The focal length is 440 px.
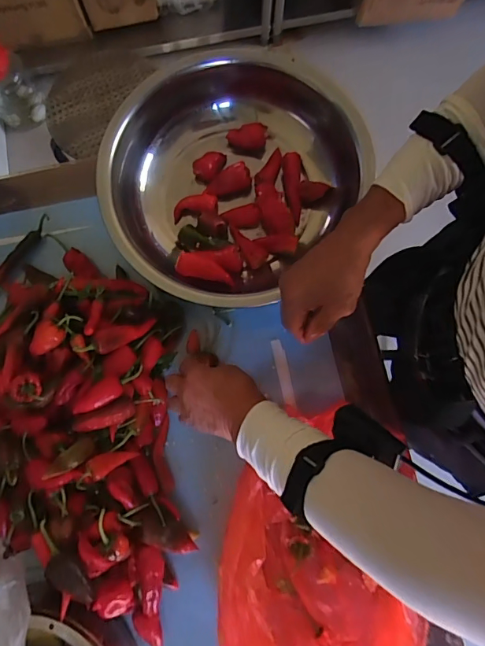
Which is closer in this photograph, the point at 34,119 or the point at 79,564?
the point at 79,564

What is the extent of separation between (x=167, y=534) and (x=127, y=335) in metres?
0.240

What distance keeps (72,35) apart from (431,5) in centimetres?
115.5

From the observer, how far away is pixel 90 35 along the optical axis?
133.5 centimetres

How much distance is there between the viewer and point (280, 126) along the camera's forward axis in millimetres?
644

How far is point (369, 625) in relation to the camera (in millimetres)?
574

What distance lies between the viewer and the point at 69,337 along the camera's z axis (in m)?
0.558

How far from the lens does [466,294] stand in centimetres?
37.4

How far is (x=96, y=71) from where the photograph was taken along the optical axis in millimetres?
973

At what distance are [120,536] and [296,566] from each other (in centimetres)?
21.8

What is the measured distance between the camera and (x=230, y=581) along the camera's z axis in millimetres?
520

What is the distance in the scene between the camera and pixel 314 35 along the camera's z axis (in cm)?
143.9

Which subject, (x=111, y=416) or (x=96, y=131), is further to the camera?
(x=96, y=131)

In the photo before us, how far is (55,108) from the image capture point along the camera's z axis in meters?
0.981

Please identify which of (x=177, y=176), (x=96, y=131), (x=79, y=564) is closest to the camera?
(x=79, y=564)

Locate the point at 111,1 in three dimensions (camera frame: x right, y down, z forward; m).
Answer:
(-0.418, -1.024, 1.275)

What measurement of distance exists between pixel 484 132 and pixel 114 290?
1.525ft

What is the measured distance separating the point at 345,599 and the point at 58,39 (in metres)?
1.658

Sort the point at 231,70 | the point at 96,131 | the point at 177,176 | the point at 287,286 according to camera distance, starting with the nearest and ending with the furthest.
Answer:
the point at 287,286 < the point at 231,70 < the point at 177,176 < the point at 96,131

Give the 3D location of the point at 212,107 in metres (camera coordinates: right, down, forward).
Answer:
(-0.045, -0.323, 0.620)

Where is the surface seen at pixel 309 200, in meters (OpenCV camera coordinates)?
(0.098, -0.184, 0.638)

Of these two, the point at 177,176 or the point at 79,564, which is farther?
the point at 177,176

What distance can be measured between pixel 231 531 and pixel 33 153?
1481mm
